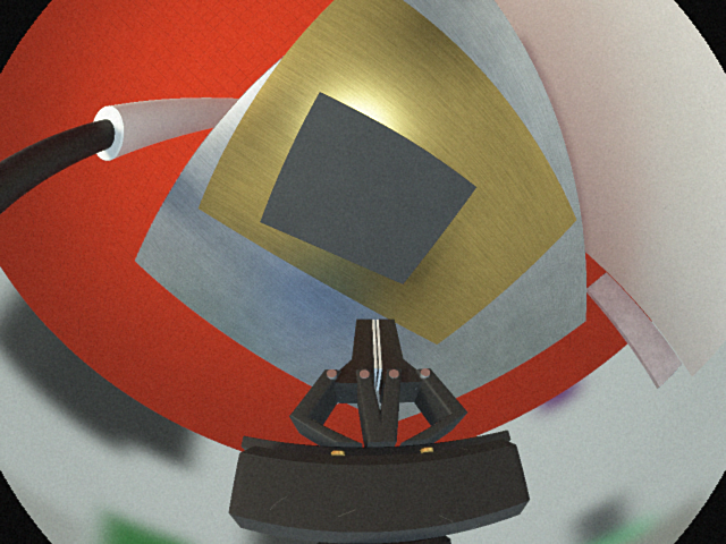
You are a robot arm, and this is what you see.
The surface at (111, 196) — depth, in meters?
0.922
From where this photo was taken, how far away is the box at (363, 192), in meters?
0.305
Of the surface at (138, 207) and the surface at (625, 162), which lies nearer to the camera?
surface at (625, 162)
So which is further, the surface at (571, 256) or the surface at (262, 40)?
surface at (262, 40)
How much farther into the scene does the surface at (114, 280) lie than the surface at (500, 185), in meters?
0.912
